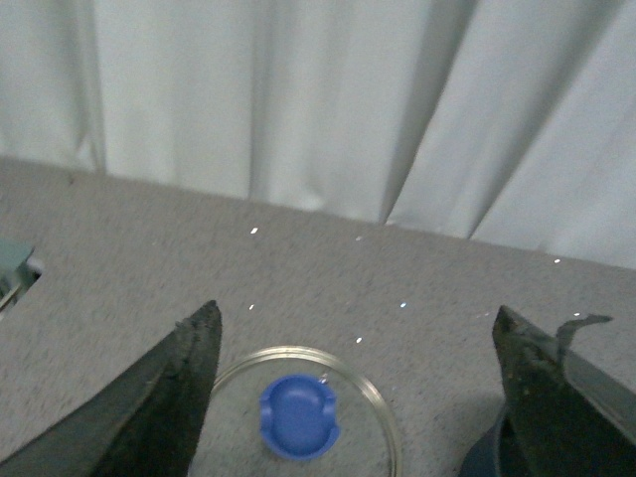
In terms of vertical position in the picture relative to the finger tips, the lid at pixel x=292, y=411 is further down.
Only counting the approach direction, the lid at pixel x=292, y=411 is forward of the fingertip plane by 111 millimetres.
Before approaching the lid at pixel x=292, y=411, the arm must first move 28 millimetres to the left and 184 millimetres down.
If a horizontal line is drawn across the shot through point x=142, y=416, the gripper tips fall above it.
